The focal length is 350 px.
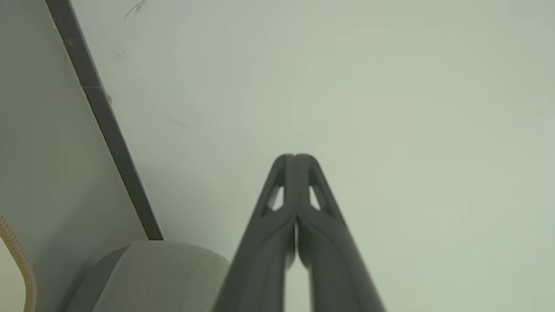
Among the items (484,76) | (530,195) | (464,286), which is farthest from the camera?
(464,286)

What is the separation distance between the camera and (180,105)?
0.53m

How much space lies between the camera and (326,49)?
0.44 meters

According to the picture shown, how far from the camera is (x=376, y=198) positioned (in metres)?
0.54

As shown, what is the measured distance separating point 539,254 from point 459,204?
168 mm

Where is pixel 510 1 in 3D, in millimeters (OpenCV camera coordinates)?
(269, -178, 370)

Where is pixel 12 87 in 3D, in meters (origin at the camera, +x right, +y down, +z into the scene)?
(-0.338, -0.088, 0.454)

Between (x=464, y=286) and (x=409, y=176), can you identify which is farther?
(x=464, y=286)

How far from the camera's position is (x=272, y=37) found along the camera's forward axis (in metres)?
0.45

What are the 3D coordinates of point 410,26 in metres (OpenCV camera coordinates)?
(0.162, -0.159, 0.407)

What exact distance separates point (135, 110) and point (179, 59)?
0.12 meters

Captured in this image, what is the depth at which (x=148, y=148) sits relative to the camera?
1.936 ft

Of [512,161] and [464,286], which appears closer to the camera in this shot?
[512,161]

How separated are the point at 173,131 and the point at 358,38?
0.32m

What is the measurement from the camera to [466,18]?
0.39 m

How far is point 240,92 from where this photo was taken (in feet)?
1.64

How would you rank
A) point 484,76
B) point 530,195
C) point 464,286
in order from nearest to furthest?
point 484,76, point 530,195, point 464,286

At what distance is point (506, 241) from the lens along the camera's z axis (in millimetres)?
527

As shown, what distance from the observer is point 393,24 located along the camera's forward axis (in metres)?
0.41

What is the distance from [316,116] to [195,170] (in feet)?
0.76

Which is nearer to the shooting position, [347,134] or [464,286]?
[347,134]

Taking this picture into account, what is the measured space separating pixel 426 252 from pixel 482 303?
0.570 feet
